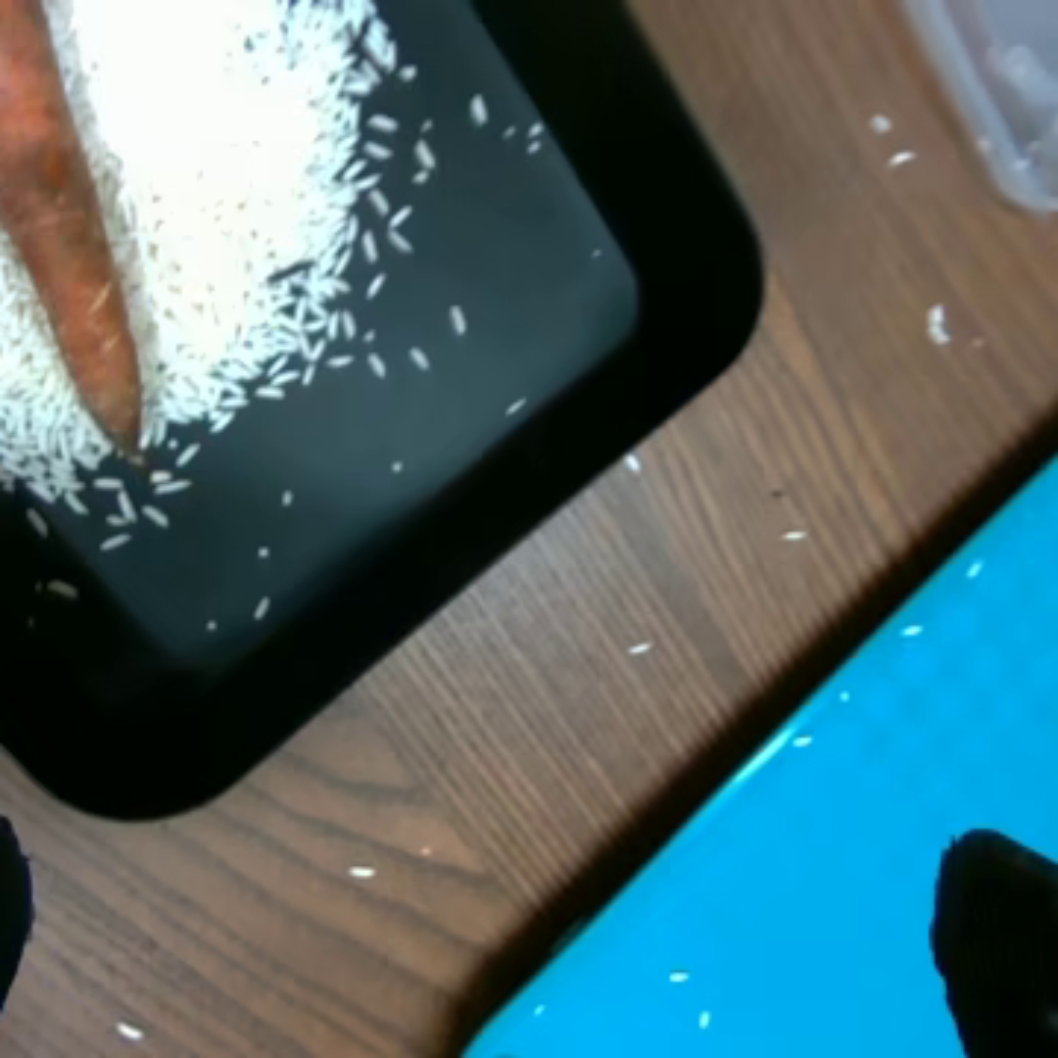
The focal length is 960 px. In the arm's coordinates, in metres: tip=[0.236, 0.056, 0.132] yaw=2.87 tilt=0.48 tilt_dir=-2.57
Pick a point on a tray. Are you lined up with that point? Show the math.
Tray: at (374, 483)
Spot straight below the gripper: (286, 617)
Gap right in the image ≈ 0.021 m
Gap up in the image ≈ 0.031 m
Image right, in the arm's axes = (cos(yaw), sin(yaw)) = (cos(2.87), sin(2.87)) = (-0.963, 0.268)
Image up, in the arm's axes = (-sin(yaw), cos(yaw)) = (-0.268, -0.963)
Move = gap right × image right + gap up × image up = 0.021 × (-0.963, 0.268) + 0.031 × (-0.268, -0.963) = (-0.029, -0.024) m
Goal = tip + move = (0.236, 0.056) + (-0.029, -0.024) = (0.207, 0.032) m
Distance to move = √((-0.029)² + (-0.024)²) = 0.038 m
Lined up (within 0.02 m)? 0.038 ≥ 0.02, so no
